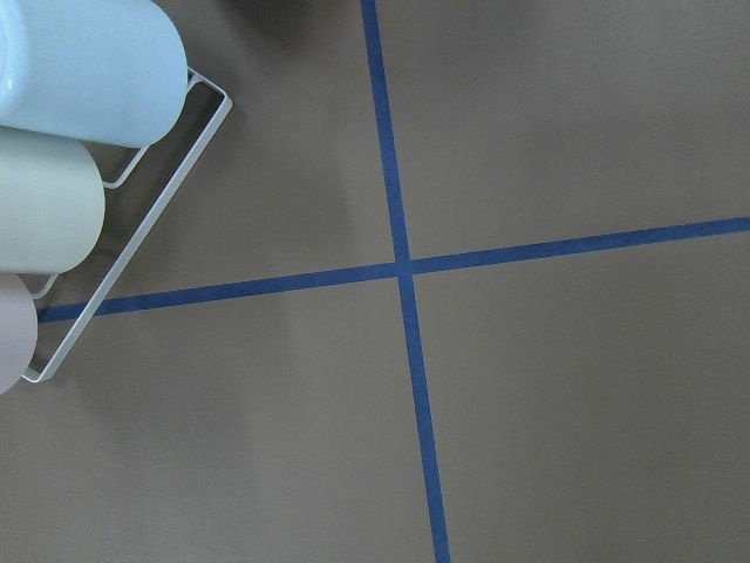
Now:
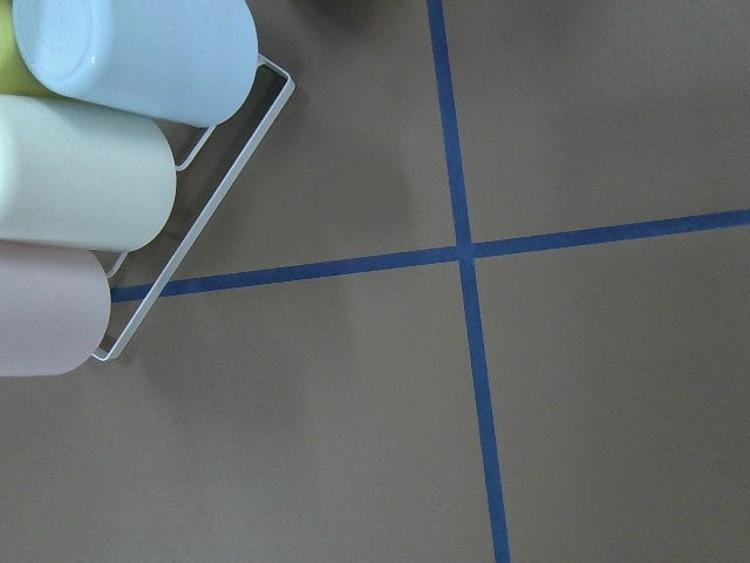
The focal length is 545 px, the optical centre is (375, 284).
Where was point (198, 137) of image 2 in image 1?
[131, 157]
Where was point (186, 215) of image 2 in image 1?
[121, 233]
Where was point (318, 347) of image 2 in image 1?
[258, 365]
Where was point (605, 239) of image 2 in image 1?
[536, 255]
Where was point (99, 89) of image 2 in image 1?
[18, 114]
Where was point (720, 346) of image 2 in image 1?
[644, 356]
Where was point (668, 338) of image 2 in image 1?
[596, 349]
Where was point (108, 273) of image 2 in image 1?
[36, 295]
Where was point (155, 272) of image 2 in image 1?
[89, 291]
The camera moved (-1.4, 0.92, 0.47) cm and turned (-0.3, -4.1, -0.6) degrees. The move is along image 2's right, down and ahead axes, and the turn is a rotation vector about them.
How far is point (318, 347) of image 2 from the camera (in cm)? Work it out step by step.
Same point in image 1: (258, 365)
Lens distortion: small
With the camera's turn undone = (258, 365) rotated by (0.3, 4.1, 0.6) degrees = (298, 360)
Shift in x = 298 − 318 = -20 px
Pixels from centre = 298 − 375 = -77 px
Depth = (focal length × move right − pixels from centre × move ahead) / shift = (545 × (-1.4) − (-77) × 0.47) / (-20) = (-763 − (-36.19)) / (-20) = -726.81 / (-20) = 36.3 cm
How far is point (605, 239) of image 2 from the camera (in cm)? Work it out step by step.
Same point in image 1: (536, 255)
Lens distortion: small
With the camera's turn undone = (536, 255) rotated by (0.3, 4.1, 0.6) degrees = (580, 253)
Shift in x = 580 − 605 = -25 px
Pixels from centre = 580 − 375 = 205 px
Depth = (focal length × move right − pixels from centre × move ahead) / shift = (545 × (-1.4) − 205 × 0.47) / (-25) = (-763 − 96.35) / (-25) = -859.35 / (-25) = 34.4 cm
